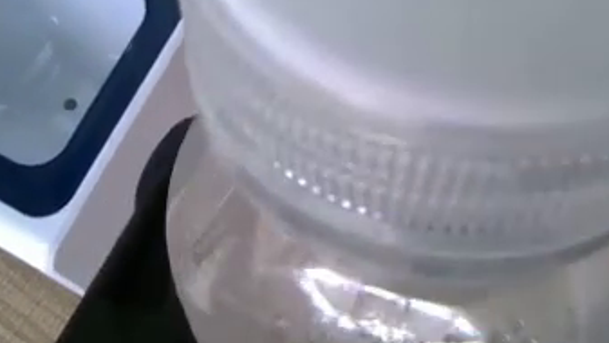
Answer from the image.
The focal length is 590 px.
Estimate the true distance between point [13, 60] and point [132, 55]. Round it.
Estimated: 4 cm.
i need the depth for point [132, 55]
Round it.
Point [132, 55] sits about 18 cm away.
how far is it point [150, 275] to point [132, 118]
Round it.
Best guess: 10 cm.
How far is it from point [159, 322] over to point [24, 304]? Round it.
It comes to 17 cm.
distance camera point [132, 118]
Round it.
That's 18 cm.
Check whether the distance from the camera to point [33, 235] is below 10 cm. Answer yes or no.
no
